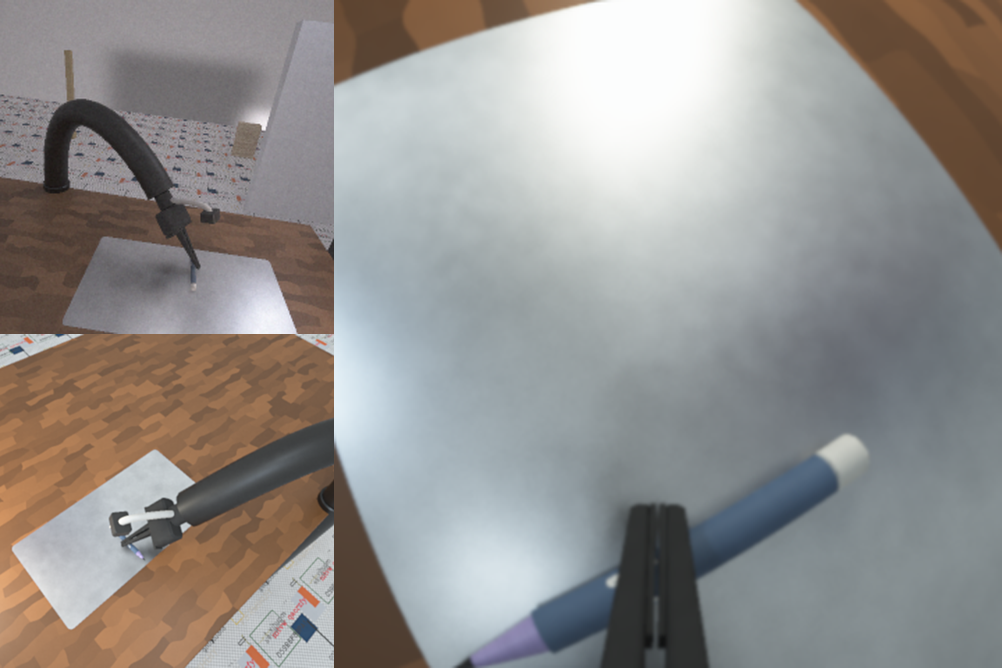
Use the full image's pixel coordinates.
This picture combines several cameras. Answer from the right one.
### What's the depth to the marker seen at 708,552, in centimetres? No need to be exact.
Roughly 12 cm from the viewpoint.

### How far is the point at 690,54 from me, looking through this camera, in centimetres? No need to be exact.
It's 20 cm away.

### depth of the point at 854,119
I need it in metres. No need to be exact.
The point at 854,119 sits about 0.20 m away.

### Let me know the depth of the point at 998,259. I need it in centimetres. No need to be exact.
The camera is 19 cm from the point at 998,259.

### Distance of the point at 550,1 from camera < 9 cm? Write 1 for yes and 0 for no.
0

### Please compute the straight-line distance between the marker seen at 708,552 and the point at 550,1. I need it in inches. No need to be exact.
The distance is about 9 in.

